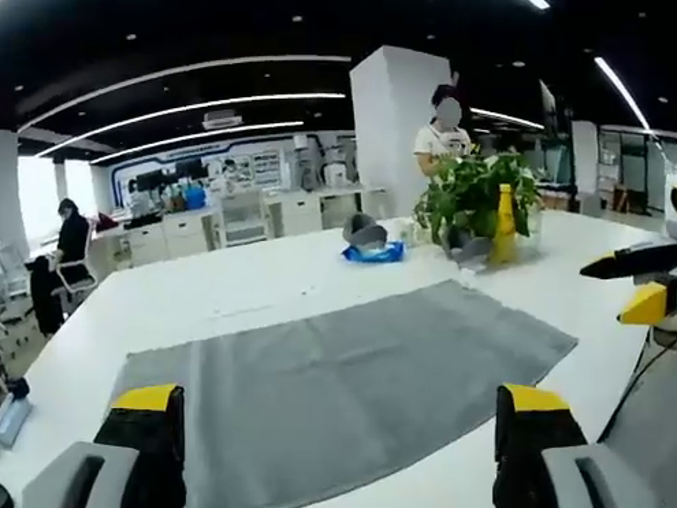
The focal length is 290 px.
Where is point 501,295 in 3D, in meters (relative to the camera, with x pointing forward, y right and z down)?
(0.529, 0.337, 0.085)

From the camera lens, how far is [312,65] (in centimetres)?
368.3

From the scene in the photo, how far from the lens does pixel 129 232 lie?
2.237 meters

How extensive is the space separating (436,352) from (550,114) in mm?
1983

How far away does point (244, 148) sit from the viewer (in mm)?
5470

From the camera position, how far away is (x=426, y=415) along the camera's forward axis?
27.7 centimetres

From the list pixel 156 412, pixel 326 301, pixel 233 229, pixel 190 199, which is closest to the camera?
pixel 156 412

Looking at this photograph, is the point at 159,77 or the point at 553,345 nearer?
the point at 553,345

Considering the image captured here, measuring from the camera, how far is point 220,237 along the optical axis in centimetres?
264.3

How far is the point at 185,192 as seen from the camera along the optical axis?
3.219m

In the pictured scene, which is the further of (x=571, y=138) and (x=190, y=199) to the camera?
(x=190, y=199)

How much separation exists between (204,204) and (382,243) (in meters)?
3.000

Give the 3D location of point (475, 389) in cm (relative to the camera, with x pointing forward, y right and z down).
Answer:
(30.1, 16.8, 16.8)

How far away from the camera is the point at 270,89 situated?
14.403ft

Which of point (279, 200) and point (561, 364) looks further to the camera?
point (279, 200)

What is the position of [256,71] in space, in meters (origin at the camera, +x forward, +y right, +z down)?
(3.618, -1.262, -2.734)

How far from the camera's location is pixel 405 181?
10.866 feet

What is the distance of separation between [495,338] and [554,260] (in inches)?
18.69

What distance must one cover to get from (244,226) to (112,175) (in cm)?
487.0

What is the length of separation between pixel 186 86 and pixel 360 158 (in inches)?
116.69

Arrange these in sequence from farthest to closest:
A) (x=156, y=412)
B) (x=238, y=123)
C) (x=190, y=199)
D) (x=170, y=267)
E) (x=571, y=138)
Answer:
(x=238, y=123), (x=190, y=199), (x=571, y=138), (x=170, y=267), (x=156, y=412)

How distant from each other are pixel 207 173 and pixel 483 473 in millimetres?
5991

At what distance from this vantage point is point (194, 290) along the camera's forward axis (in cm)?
70.1
